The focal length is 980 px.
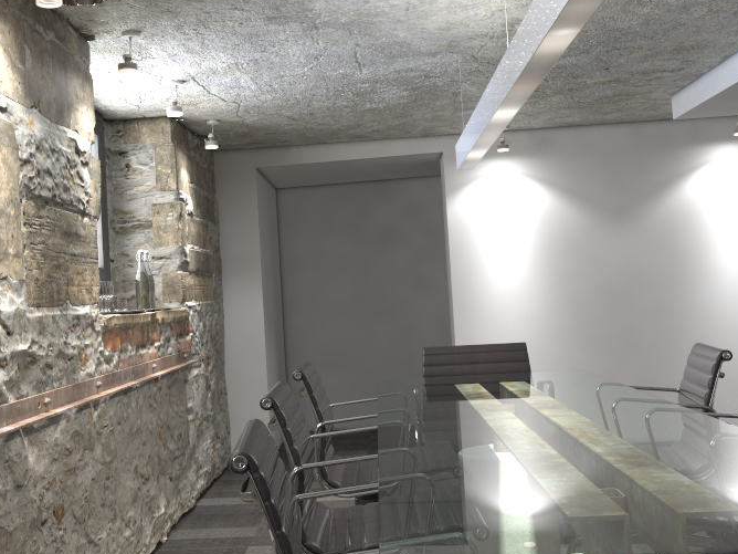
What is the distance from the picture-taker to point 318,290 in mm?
8083

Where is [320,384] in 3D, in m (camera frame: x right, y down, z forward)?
(-0.19, 0.43, 3.92)

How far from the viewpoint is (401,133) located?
653 centimetres

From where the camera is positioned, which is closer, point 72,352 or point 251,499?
point 251,499

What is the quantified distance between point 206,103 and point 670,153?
3.29 meters

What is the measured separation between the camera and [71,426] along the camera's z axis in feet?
10.7

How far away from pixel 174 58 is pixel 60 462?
1.83 meters

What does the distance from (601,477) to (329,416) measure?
1.91 m

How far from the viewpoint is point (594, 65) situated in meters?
4.88

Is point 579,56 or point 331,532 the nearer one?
point 331,532

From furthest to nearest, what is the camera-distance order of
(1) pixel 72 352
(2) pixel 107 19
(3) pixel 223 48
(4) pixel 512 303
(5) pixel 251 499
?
(4) pixel 512 303 > (3) pixel 223 48 > (2) pixel 107 19 > (1) pixel 72 352 > (5) pixel 251 499

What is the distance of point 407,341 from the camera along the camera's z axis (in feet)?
26.5

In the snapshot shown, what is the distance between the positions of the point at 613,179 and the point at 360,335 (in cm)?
246

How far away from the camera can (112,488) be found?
3706 millimetres

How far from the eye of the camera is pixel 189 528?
4.79m

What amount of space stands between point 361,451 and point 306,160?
206cm

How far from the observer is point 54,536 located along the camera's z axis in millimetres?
3040

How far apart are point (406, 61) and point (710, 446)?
8.74 ft

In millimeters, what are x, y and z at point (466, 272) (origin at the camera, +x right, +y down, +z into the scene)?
(658, -32, 6714)

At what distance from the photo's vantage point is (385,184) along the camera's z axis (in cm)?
810

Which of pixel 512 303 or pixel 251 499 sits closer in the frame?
pixel 251 499

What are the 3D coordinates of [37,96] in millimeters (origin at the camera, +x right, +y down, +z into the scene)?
(-1078, -585, 3100)

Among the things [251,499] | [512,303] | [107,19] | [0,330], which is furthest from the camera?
[512,303]
